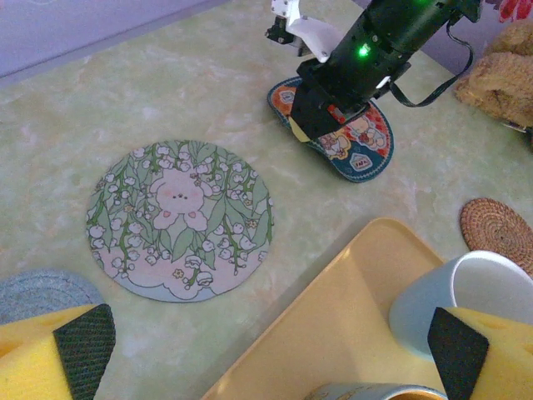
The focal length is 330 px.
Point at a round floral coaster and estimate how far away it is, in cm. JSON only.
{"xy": [179, 218], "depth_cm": 32.4}
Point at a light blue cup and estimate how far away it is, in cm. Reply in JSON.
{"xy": [466, 297], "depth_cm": 29.0}
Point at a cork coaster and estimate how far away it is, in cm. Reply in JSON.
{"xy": [500, 229], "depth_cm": 40.8}
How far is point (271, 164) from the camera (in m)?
0.383
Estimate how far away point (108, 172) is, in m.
0.331
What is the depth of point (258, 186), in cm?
36.2
